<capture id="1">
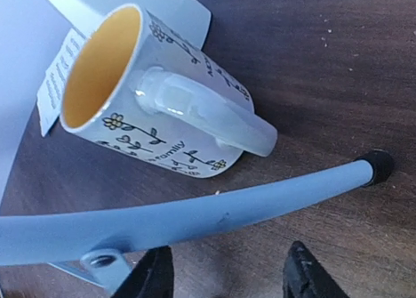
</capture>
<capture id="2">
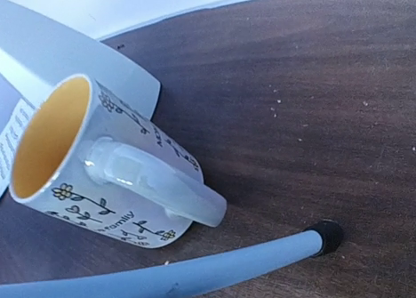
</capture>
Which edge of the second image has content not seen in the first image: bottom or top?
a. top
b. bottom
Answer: a
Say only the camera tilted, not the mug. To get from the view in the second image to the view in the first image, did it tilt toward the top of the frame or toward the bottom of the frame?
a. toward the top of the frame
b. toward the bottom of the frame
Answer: b
